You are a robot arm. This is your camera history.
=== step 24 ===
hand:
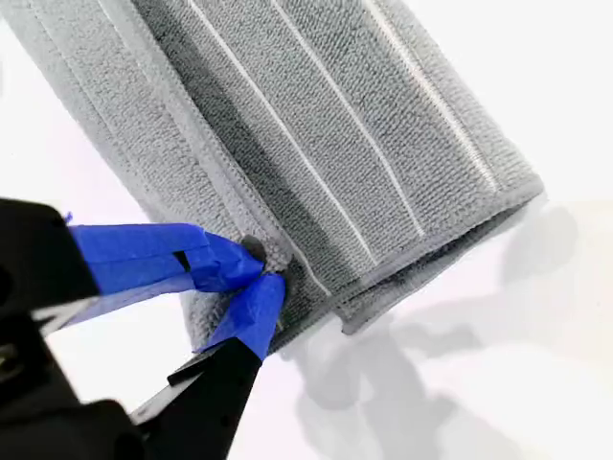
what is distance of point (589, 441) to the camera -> roughly 13 cm
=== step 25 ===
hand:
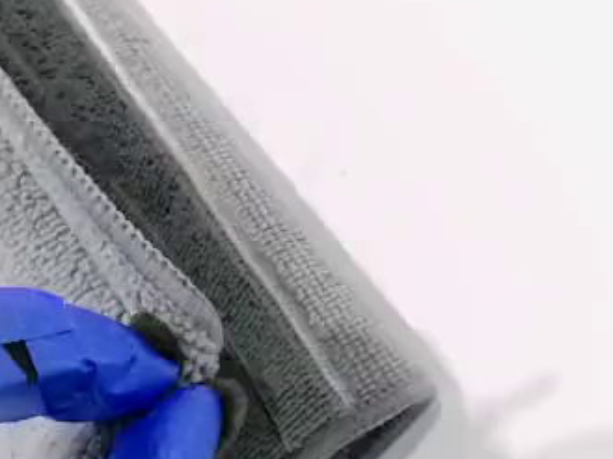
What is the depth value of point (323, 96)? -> roughly 16 cm
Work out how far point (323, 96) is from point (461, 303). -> roughly 5 cm
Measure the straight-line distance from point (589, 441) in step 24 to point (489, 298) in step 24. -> roughly 5 cm
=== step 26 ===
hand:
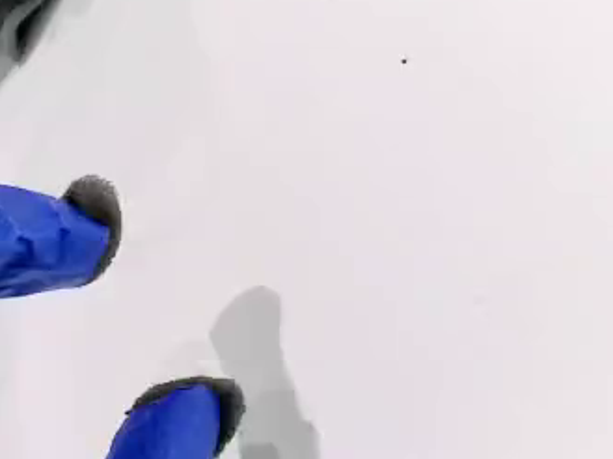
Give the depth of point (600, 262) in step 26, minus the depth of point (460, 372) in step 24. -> -3 cm
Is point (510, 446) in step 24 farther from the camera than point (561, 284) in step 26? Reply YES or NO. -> YES
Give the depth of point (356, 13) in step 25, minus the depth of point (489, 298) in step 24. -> 2 cm
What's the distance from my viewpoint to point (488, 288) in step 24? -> roughly 13 cm
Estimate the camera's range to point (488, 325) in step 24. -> roughly 14 cm
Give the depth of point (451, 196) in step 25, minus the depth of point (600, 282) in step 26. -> 4 cm
